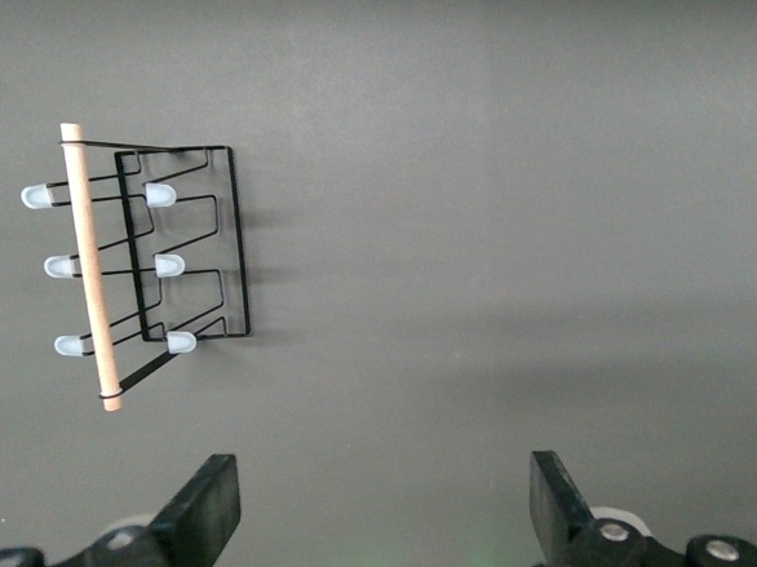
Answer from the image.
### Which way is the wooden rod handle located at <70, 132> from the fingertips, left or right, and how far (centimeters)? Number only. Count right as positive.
-26.0

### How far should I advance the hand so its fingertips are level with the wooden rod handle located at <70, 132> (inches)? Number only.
9.3

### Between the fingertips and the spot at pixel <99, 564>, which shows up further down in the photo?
the spot at pixel <99, 564>

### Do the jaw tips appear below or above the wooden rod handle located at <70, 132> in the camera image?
below

